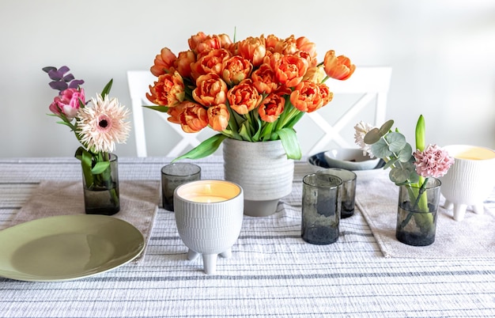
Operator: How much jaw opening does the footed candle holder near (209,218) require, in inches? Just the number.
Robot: 4.6
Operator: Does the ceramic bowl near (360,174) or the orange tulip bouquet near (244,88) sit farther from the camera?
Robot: ceramic bowl
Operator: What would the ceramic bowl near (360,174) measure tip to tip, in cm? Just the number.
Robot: 18.2
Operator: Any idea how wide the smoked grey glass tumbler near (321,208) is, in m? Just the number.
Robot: 0.072
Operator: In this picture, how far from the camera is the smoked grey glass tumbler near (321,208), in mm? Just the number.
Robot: 1604
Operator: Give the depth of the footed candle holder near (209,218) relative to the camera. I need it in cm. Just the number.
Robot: 146.9
